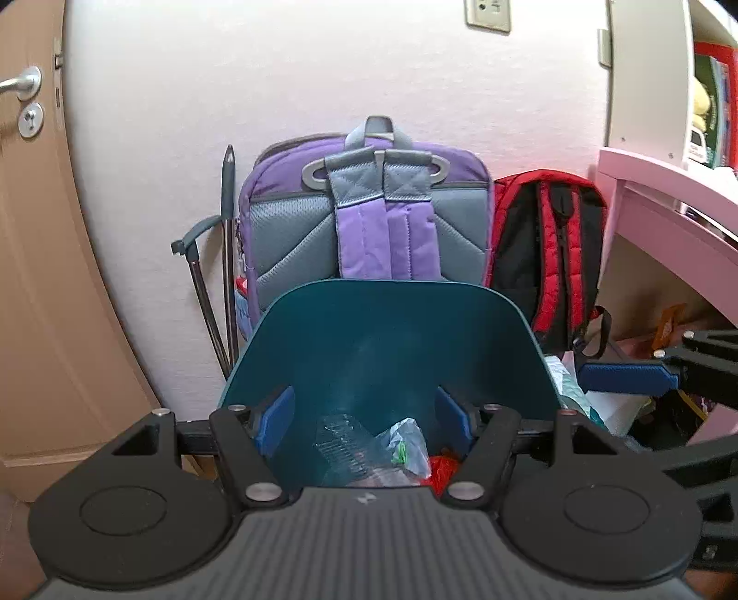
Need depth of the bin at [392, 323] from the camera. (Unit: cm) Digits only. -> 35.7
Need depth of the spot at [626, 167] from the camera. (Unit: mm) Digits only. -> 454
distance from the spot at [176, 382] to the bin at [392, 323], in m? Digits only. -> 0.602
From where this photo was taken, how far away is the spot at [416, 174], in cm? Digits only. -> 33.7
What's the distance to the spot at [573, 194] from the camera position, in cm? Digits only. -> 51.4
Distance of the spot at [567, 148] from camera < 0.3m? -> No.
